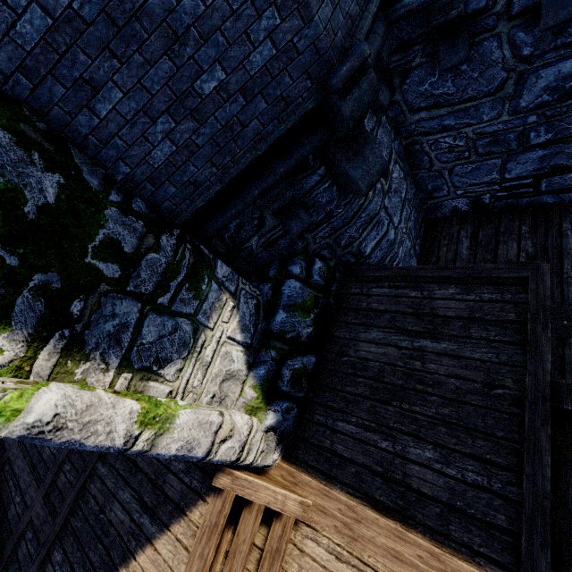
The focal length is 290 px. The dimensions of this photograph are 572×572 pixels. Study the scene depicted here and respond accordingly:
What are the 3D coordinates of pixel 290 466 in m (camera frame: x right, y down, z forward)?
(0.06, 2.18, 3.46)

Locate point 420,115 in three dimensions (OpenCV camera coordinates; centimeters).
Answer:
(219, -277, 466)

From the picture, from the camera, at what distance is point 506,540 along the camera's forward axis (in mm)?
2254

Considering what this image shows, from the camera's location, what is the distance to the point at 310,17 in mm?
2170

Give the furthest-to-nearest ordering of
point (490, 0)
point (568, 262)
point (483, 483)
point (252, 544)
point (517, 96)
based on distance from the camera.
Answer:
point (568, 262)
point (517, 96)
point (490, 0)
point (252, 544)
point (483, 483)

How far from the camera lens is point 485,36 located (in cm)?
357

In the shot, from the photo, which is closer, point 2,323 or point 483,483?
point 2,323

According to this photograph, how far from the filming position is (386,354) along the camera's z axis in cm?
350

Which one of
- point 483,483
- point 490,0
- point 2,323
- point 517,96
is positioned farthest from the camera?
point 517,96

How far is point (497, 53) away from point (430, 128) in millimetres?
1202

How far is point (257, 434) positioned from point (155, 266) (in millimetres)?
2209

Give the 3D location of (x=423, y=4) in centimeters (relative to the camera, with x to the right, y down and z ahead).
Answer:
(153, -315, 319)

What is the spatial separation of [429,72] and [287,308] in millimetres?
3946

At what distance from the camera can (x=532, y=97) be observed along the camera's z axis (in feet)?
13.0

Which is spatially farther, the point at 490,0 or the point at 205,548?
the point at 490,0

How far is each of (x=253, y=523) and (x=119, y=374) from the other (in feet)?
7.08

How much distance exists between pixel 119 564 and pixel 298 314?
3721 mm

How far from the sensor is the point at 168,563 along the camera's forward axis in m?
3.12

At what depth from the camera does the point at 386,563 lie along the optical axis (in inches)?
100.0

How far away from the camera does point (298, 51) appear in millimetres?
2281

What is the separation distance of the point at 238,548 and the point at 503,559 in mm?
2395

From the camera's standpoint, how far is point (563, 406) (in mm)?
2461

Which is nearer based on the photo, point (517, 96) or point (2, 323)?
point (2, 323)
